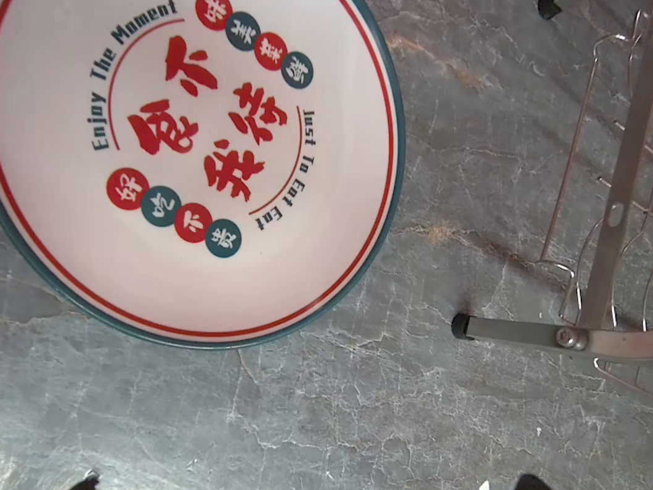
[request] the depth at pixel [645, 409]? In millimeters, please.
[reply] 365 mm
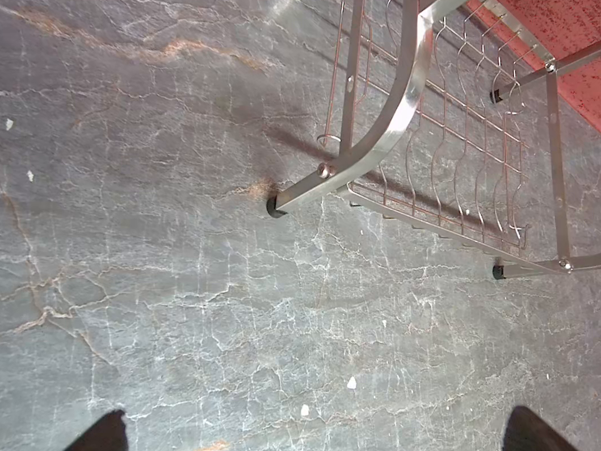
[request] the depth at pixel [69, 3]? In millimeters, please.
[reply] 247 mm
